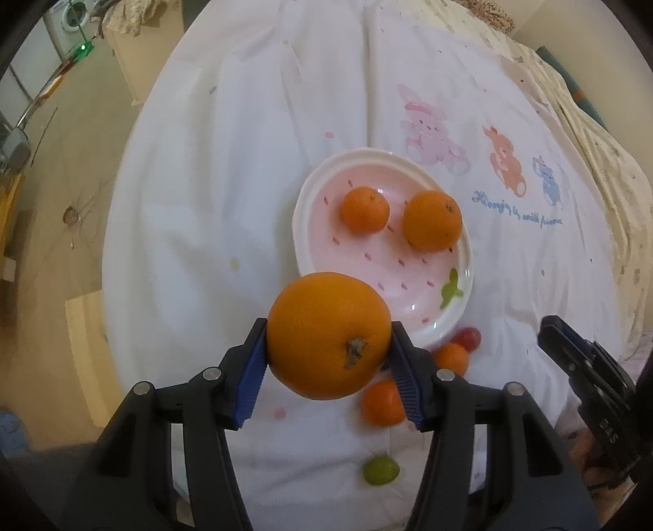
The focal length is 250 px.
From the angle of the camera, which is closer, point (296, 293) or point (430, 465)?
point (430, 465)

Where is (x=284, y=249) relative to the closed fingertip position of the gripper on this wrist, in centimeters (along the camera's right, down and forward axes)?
(-3.6, -4.5, 7.5)

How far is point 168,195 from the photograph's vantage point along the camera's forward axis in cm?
17.9

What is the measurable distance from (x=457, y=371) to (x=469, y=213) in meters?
0.191

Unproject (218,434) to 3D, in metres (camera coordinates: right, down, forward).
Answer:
(-0.030, 0.046, 0.052)

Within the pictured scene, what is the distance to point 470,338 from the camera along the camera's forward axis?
0.225m

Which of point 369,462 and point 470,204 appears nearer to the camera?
point 369,462

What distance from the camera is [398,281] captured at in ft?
0.796

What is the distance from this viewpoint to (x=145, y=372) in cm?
14.8

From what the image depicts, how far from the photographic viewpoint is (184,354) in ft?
0.517

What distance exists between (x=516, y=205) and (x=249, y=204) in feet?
1.279

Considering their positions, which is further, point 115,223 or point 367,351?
point 115,223

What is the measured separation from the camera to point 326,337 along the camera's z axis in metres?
0.092

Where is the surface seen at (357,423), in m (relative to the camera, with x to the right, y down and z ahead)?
(0.026, 0.142, 0.188)

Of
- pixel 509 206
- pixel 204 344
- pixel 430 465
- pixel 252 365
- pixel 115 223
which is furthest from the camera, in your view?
pixel 509 206

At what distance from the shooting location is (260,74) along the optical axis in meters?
0.230

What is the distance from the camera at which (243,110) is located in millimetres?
209

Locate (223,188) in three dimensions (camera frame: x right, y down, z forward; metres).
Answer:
(-0.085, -0.059, 0.184)

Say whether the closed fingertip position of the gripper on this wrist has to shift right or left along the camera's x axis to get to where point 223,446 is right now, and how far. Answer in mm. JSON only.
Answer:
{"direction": "left", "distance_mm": 27}

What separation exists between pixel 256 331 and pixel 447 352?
7.38 inches

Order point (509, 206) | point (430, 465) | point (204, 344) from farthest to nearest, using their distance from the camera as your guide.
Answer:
point (509, 206), point (204, 344), point (430, 465)

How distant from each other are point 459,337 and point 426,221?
4.96 inches

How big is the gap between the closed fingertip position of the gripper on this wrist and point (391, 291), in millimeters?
124

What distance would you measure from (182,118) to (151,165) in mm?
58

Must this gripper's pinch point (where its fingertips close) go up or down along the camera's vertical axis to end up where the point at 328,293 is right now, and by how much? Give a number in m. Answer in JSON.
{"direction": "up", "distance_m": 0.022}

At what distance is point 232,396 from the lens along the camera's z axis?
6.8 centimetres

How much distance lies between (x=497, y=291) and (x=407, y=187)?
17.4 centimetres
